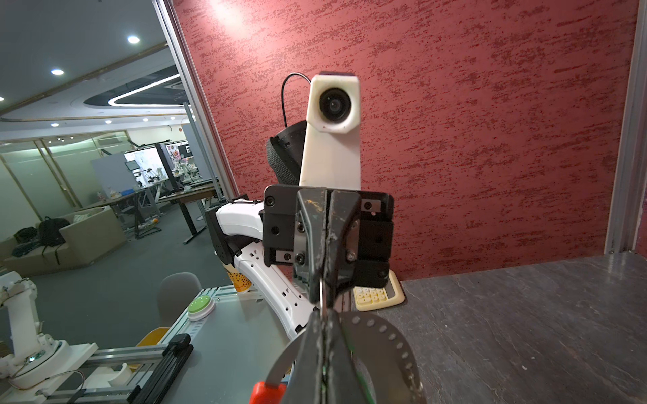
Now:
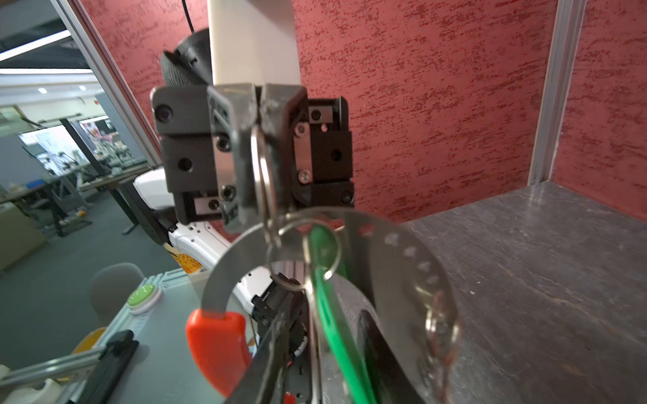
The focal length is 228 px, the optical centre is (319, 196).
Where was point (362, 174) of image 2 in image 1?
[406, 221]
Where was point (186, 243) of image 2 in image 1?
[247, 267]
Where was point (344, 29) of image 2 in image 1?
[397, 93]
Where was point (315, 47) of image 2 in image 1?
[370, 107]
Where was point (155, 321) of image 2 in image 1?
[207, 329]
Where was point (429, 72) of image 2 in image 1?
[480, 130]
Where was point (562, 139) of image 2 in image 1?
[645, 206]
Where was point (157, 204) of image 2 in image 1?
[230, 231]
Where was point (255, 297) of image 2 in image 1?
[298, 326]
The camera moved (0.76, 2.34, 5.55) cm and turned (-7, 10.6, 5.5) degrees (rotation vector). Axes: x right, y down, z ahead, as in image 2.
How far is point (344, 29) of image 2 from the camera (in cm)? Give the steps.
Same point in image 1: (397, 93)
Lens distortion: small, but non-square pixels can throw off triangulation
Depth by eye ≈ 50.5 cm
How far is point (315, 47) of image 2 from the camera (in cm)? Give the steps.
Same point in image 1: (370, 107)
Lens distortion: small, but non-square pixels can throw off triangulation
Depth by eye ≈ 51.5 cm
